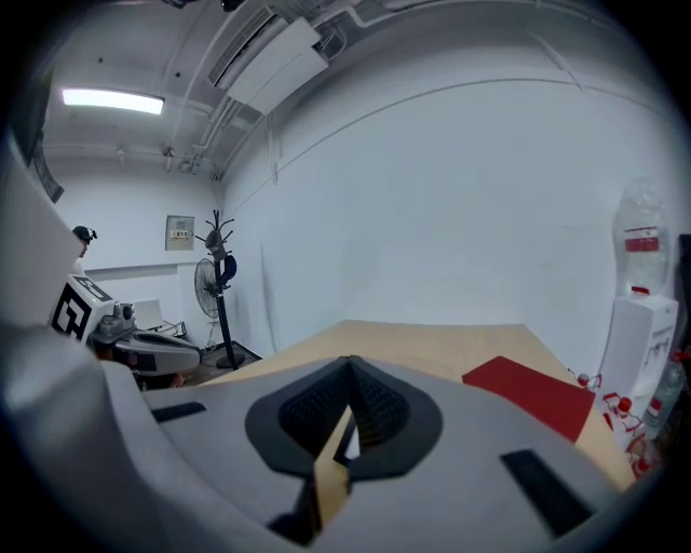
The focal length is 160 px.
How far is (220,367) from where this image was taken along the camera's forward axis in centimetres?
161.2

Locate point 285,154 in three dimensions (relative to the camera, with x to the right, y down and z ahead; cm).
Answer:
(-61.4, -119.6, 130.5)

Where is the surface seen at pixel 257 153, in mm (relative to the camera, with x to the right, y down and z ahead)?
(-1136, -1545, 1582)

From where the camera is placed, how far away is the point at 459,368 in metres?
0.384

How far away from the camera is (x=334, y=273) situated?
1.074m

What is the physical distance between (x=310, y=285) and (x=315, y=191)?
0.705 m

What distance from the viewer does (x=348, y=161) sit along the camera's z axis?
3.101 feet

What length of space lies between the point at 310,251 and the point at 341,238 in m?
0.291

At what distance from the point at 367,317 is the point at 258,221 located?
4.957 ft

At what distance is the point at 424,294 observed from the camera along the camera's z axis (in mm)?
773

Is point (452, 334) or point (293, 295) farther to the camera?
point (293, 295)

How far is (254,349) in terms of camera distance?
1.921 m

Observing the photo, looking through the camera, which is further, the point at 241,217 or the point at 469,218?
the point at 241,217

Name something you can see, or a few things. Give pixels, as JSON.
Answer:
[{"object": "red book", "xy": [529, 395]}]

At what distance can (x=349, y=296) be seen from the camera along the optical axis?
40.25 inches

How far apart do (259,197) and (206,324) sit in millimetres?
2113

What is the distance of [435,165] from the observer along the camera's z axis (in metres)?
0.676

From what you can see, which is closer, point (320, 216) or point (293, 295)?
point (320, 216)
